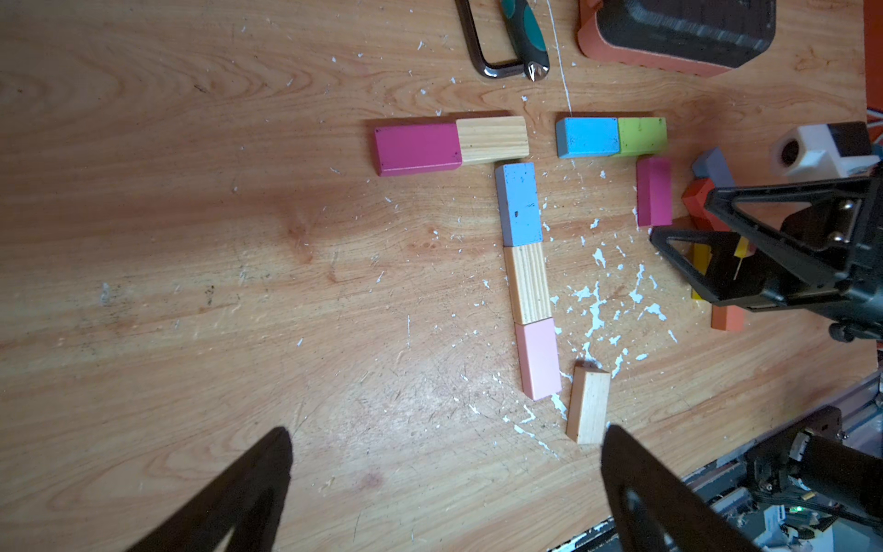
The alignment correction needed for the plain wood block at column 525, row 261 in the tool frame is 6.4 centimetres to the right and 2.0 centimetres down.
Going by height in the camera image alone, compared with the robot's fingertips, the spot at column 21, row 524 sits lower.
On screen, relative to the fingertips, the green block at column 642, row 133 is higher.
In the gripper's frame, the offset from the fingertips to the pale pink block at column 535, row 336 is 7.2 centimetres to the right, 7.3 centimetres down and 13.9 centimetres forward.
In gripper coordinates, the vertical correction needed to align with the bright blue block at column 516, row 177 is 3.7 centimetres up.
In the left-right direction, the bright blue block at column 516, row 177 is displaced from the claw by 5.5 centimetres to the right.
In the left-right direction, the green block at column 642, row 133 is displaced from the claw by 18.2 centimetres to the right.
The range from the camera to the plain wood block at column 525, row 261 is 24.8 centimetres.
